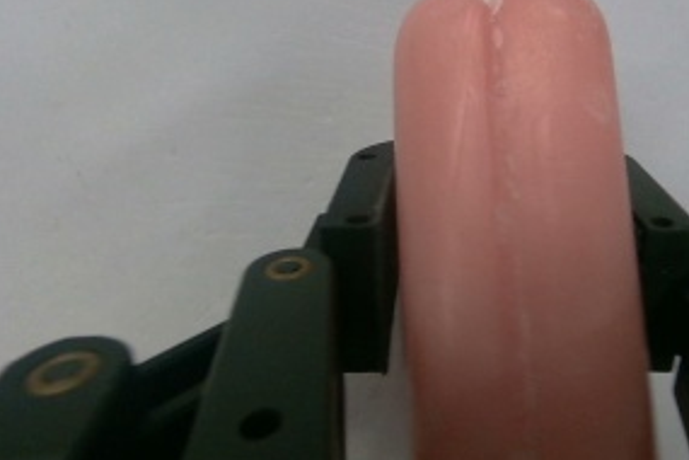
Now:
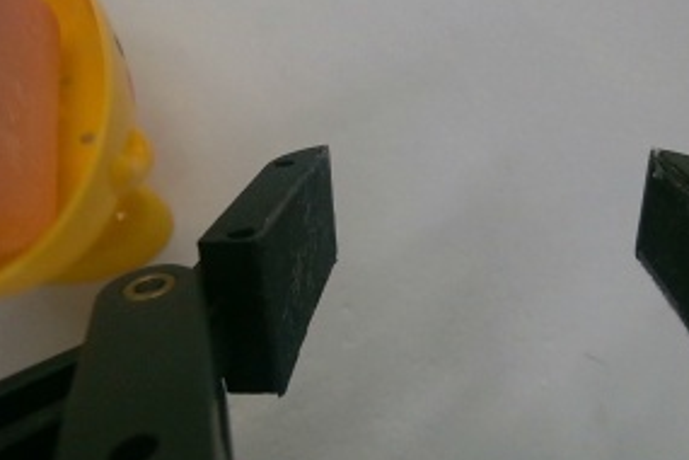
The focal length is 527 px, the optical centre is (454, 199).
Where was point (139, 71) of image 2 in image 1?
out of view
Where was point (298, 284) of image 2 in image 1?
on the gripper
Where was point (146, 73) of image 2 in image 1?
out of view
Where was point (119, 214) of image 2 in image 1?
out of view
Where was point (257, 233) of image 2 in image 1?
on the gripper
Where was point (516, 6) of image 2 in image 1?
out of view
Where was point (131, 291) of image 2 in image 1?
on the gripper
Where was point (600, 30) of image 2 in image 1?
out of view
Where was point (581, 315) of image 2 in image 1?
out of view
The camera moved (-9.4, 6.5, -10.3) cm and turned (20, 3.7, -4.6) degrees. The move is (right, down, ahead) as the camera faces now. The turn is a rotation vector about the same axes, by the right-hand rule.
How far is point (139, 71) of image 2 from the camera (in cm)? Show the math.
Same point in image 1: out of view, so can't triangulate
Estimated depth ≈ 18.9 cm
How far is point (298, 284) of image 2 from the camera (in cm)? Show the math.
Same point in image 1: it moves with the camera, so can't triangulate
Estimated depth ≈ 9.0 cm
